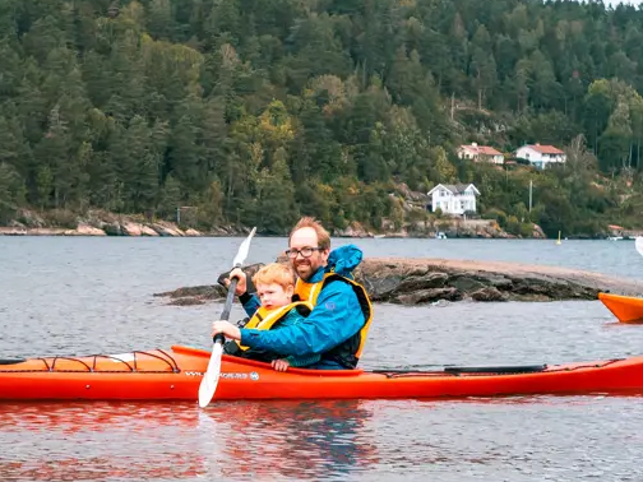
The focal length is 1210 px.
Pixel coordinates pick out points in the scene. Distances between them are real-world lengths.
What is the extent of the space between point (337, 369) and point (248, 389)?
1.02 m

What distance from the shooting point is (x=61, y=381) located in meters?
12.3

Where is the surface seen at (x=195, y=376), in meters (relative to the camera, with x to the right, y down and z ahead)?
(-1.33, 1.44, 12.78)

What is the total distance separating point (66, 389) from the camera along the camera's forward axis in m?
12.4

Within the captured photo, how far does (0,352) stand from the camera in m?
18.4

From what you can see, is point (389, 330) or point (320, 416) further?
point (389, 330)

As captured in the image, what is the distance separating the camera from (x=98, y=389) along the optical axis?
12557mm

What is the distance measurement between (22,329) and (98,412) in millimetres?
10995

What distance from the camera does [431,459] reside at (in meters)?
10.2

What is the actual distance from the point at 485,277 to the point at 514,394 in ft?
60.4

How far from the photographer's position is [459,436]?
1145 cm

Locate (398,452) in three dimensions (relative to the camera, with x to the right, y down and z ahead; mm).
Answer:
(658, 1813, 10511)

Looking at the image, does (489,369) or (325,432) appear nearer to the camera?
(325,432)

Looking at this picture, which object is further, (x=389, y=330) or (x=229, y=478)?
(x=389, y=330)

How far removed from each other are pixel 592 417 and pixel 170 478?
541cm

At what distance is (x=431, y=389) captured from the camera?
44.5 ft

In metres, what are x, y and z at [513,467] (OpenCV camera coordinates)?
(1.54, 1.83, 9.95)

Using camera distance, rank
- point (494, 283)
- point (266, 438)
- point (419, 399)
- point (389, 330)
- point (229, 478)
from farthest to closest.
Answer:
point (494, 283), point (389, 330), point (419, 399), point (266, 438), point (229, 478)

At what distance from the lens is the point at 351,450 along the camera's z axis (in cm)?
1049

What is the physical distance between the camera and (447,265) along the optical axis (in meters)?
32.8

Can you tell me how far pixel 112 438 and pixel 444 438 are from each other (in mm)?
3053

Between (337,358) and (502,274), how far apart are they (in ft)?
65.8

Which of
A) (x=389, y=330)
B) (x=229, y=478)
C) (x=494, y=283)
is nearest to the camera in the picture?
(x=229, y=478)
